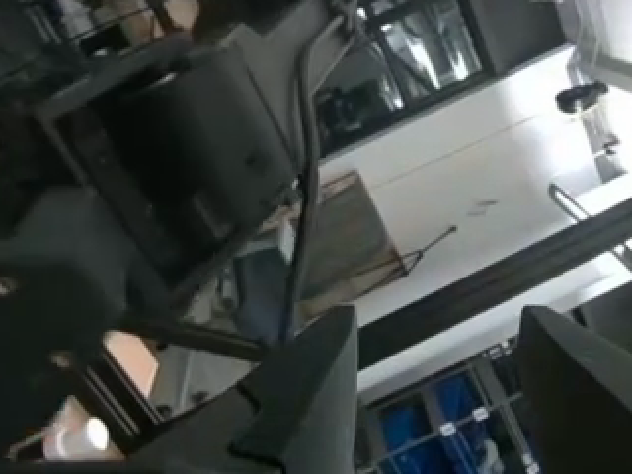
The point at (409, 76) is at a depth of 15.9 feet.
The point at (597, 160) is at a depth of 15.9 feet.
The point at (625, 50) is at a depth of 13.6 feet.
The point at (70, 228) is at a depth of 0.6 feet.
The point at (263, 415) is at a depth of 0.2 feet.
